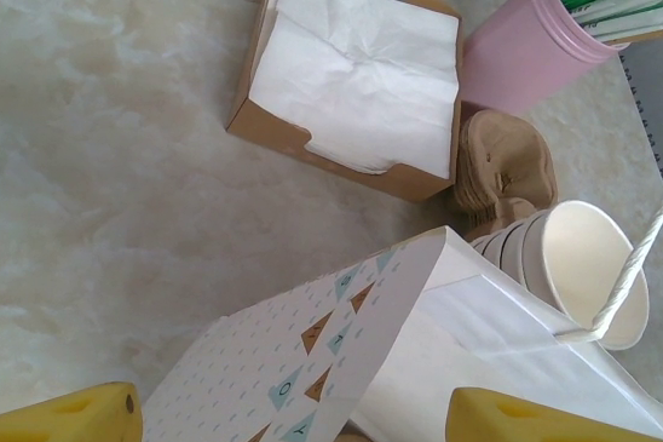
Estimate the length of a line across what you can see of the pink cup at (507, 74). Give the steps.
Actual span ≈ 12.3 cm
Endpoints: (473, 104), (571, 19)
Span in pixels = √((571 - 473)² + (104 - 19)²) = 130 px
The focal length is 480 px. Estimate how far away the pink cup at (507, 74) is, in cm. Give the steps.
Depth = focal length × actual span / span in pixels = 480 × 12.3 / 130 = 45.4 cm
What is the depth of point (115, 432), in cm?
8.2
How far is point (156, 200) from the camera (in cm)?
38.1
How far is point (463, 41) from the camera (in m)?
0.516
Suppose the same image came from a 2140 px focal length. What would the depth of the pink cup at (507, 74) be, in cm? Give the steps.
Depth = focal length × actual span / span in pixels = 2140 × 12.3 / 130 = 202.5 cm
